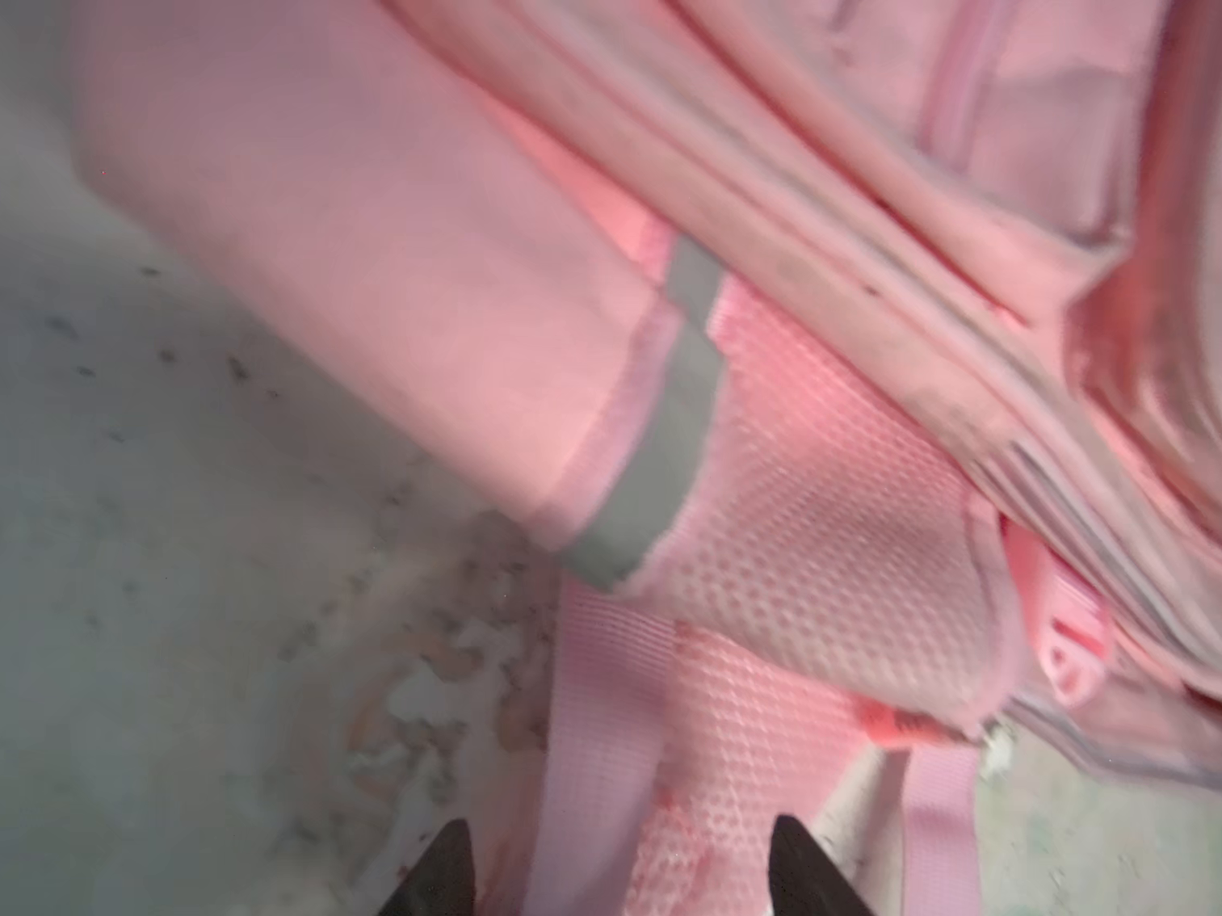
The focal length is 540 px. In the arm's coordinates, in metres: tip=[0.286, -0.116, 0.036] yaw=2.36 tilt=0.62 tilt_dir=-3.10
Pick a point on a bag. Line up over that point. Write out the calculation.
Bag: pixel (932, 479)
Where the gripper would land: (557, 773)
Error right in the image ~ 0.061 m
Error up in the image ~ 0.059 m
Image right, in the arm's axes = (cos(yaw), sin(yaw)) = (cos(2.36), sin(2.36)) = (-0.710, 0.704)
Image up, in the arm's axes = (-sin(yaw), cos(yaw)) = (-0.704, -0.710)
Move = error right * image right + error up * image up = 0.061 * (-0.710, 0.704) + 0.059 * (-0.704, -0.710) = (-0.085, 0.001) m
Goal = tip + move = (0.286, -0.116) + (-0.085, 0.001) = (0.201, -0.115) m
Length of the move = sqrt((-0.085)**2 + 0.001**2) = 0.085 m
Lined up before the move (within 0.02 m)? 0.085 >= 0.02, so no
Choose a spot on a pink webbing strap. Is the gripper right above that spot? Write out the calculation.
Pink webbing strap: pixel (942, 897)
Where the gripper would land: (557, 773)
Error right in the image ~ 0.117 m
Error up in the image ~ -0.053 m
Image right, in the arm's axes = (cos(yaw), sin(yaw)) = (cos(2.36), sin(2.36)) = (-0.710, 0.704)
Image up, in the arm's axes = (-sin(yaw), cos(yaw)) = (-0.704, -0.710)
Move = error right * image right + error up * image up = 0.117 * (-0.710, 0.704) + (-0.053) * (-0.704, -0.710) = (-0.046, 0.120) m
Goal = tip + move = (0.286, -0.116) + (-0.046, 0.120) = (0.240, 0.004) m
Length of the move = sqrt((-0.046)**2 + 0.120**2) = 0.129 m
Lined up (within 0.02 m)? 0.129 >= 0.02, so no
